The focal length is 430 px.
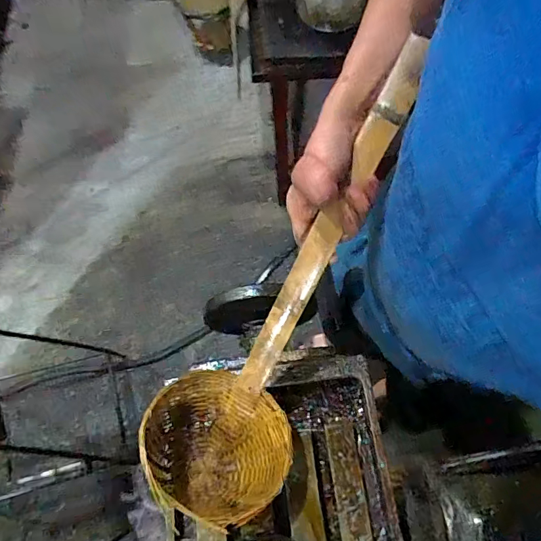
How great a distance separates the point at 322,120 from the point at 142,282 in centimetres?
123.5

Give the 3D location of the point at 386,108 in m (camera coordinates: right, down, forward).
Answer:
(0.102, -0.142, 0.377)

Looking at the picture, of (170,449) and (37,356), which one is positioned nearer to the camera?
(170,449)

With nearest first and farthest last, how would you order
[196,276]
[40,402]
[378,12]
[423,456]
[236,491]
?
[378,12] → [236,491] → [423,456] → [40,402] → [196,276]

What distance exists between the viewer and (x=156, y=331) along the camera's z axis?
1.463 metres

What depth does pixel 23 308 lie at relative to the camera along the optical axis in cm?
149.6

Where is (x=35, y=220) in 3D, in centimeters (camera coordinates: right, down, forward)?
(-82.1, -17.2, 158.3)

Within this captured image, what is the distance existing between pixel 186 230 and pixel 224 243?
142 millimetres

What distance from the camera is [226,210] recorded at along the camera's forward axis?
161.4 centimetres

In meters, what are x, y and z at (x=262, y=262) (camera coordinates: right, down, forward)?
(-0.024, -0.028, 1.551)

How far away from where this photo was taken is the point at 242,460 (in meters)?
0.450

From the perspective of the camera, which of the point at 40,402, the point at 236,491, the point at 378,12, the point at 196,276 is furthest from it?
the point at 196,276

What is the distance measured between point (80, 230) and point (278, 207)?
2.385ft

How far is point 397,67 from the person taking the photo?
370mm

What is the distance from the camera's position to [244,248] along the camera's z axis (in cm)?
157.2

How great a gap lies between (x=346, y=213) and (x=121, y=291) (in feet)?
4.122

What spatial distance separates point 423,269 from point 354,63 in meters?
0.195

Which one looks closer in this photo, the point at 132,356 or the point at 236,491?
the point at 236,491

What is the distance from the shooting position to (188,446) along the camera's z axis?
1.494ft

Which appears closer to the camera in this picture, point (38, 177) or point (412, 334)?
point (412, 334)

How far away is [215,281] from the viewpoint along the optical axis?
5.032 feet

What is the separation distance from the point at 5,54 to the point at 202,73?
745mm

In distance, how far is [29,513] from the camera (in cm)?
122.9
